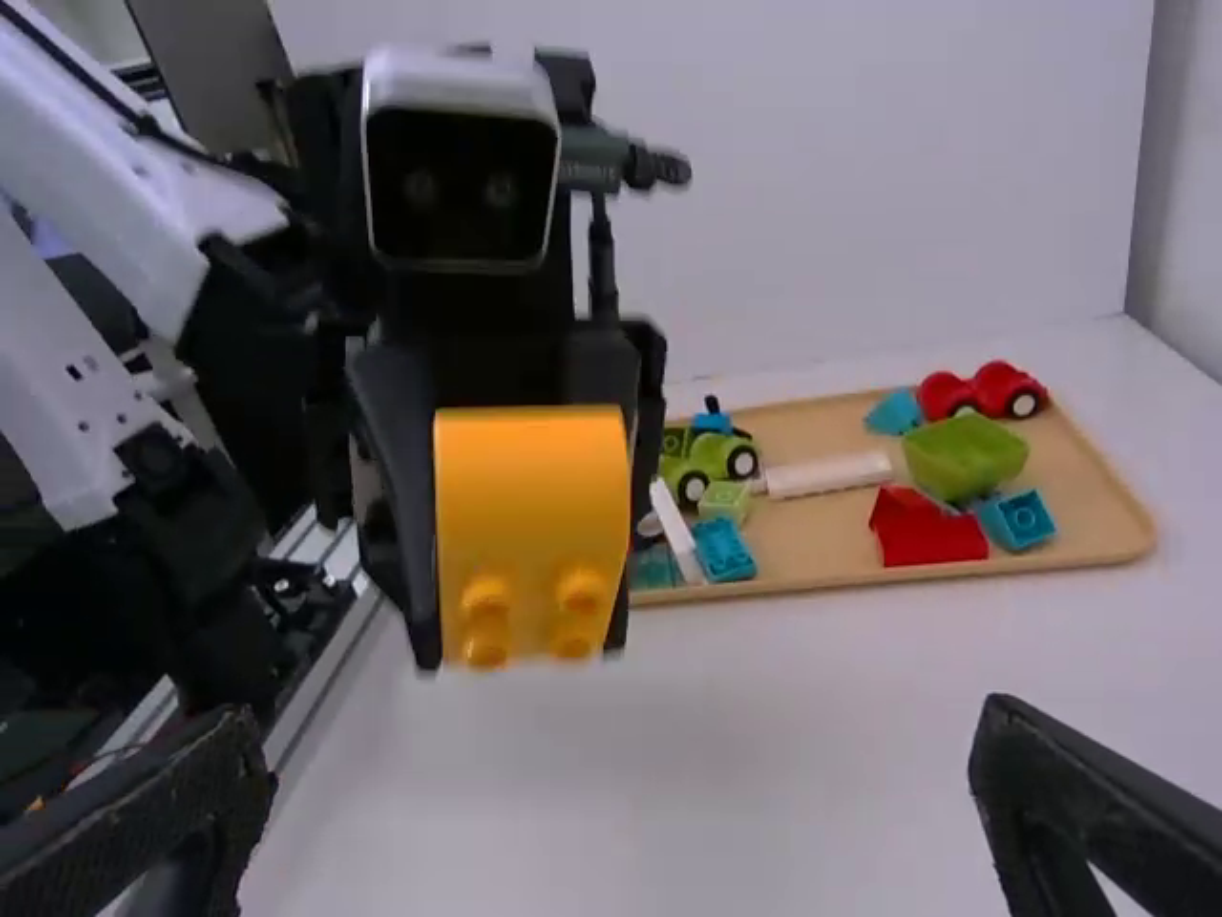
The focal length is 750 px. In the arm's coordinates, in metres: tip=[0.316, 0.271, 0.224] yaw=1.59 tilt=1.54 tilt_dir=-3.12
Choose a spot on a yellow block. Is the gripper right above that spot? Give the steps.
Yellow block: pixel (531, 482)
Going straight down, the gripper lands: below the picture
Gap right in the picture: about -0.010 m
Gap up in the picture: about 0.036 m
Picture right, in the arm's axes = (cos(yaw), sin(yaw)) = (cos(1.59), sin(1.59)) = (-0.019, 1.000)
Picture up, in the arm's axes = (-sin(yaw), cos(yaw)) = (-1.000, -0.019)
Move = gap right * picture right + gap up * picture up = -0.010 * (-0.019, 1.000) + 0.036 * (-1.000, -0.019) = (-0.036, -0.011) m
Goal = tip + move = (0.316, 0.271) + (-0.036, -0.011) = (0.280, 0.260) m
Length of the move = sqrt((-0.036)^2 + (-0.011)^2) = 0.038 m
Lined up (within 0.02 m)? 0.038 >= 0.02, so no
